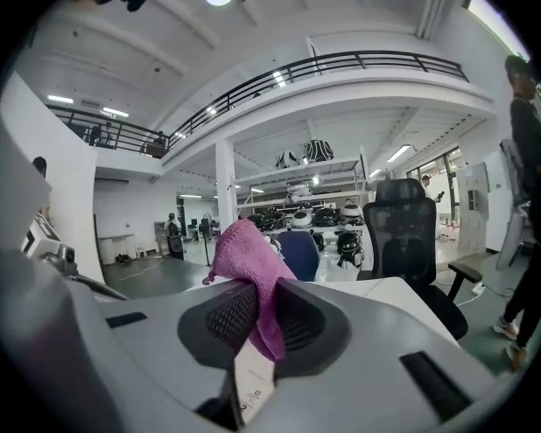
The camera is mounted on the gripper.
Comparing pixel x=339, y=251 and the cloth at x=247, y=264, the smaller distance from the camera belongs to the cloth at x=247, y=264.
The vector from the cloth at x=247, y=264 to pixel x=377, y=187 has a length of 1.0 metres.
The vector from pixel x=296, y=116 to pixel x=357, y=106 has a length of 0.9 metres.
